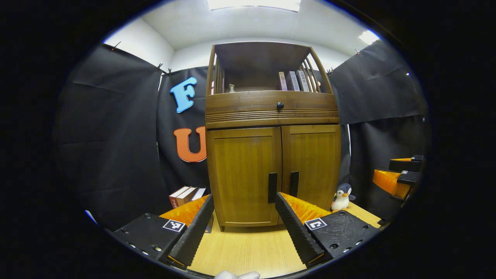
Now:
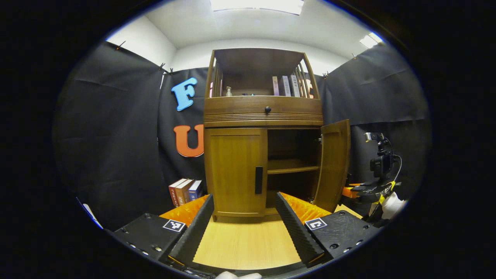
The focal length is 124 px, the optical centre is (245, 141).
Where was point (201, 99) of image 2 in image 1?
[202, 99]
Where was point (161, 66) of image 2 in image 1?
[158, 66]
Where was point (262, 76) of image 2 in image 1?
[265, 75]
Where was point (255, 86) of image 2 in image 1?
[259, 84]
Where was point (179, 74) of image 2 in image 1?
[178, 74]
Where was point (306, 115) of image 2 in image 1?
[322, 112]
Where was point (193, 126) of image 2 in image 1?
[194, 129]
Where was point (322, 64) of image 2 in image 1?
[324, 61]
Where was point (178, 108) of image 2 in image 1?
[178, 110]
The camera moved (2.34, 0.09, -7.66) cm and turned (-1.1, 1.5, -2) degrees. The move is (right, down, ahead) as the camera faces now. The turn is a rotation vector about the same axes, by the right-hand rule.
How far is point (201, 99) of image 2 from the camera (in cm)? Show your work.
Same point in image 1: (202, 99)
Lens distortion: too large to triangulate
Depth by eye: about 94.9 cm
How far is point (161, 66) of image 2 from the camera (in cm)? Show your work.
Same point in image 1: (158, 66)
Lens distortion: too large to triangulate
Depth by eye: about 74.5 cm
